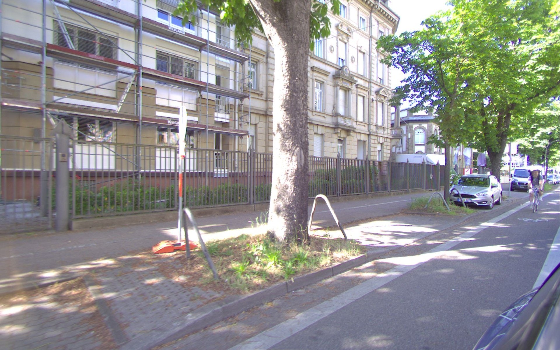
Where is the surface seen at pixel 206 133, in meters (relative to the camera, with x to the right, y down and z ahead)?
(-3.65, -1.93, 15.26)

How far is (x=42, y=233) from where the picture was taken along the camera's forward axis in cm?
606

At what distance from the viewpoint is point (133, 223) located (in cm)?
714

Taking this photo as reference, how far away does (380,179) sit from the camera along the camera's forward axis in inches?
631

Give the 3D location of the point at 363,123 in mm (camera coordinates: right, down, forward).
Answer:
(7717, -4102, 25713)

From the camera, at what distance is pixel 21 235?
5760 mm

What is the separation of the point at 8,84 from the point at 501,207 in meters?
20.2

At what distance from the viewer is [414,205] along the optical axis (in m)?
11.2

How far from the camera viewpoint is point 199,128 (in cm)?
1399

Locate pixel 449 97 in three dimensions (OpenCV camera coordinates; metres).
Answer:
(7.66, -3.15, 12.84)

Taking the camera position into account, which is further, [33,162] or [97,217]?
[33,162]

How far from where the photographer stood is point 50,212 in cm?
618

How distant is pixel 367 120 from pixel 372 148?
244cm

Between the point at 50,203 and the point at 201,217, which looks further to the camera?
the point at 201,217

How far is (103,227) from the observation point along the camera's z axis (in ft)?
22.1

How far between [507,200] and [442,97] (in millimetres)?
7743

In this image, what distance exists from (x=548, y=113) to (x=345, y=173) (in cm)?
2567

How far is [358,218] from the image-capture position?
8.76 m

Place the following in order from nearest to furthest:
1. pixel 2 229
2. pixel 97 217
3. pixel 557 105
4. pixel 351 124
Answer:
pixel 2 229
pixel 97 217
pixel 351 124
pixel 557 105

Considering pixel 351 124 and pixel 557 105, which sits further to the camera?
pixel 557 105

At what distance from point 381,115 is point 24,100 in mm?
26223

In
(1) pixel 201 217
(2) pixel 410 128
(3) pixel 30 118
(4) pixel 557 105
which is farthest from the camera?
(2) pixel 410 128

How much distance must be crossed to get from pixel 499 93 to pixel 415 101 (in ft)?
10.2
